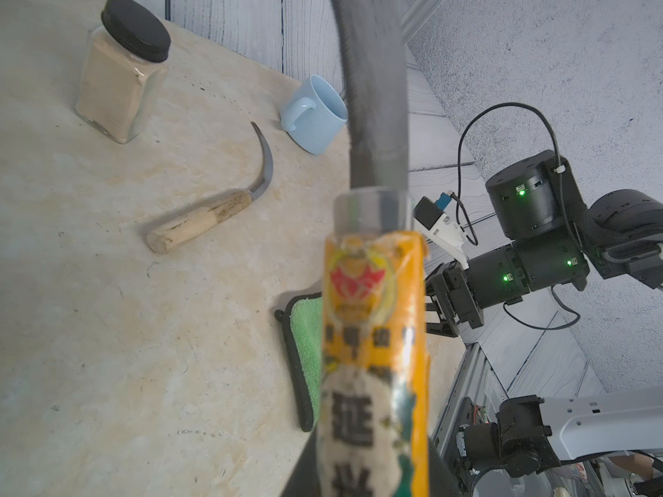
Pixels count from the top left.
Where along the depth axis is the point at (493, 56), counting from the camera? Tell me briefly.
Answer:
The point at (493, 56) lies at roughly 57.2 centimeters from the camera.
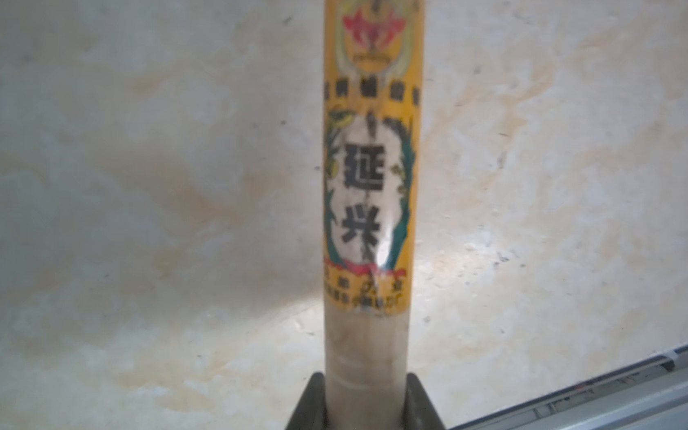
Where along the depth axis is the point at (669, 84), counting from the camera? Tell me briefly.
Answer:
The point at (669, 84) lies at roughly 14.0 centimeters from the camera.
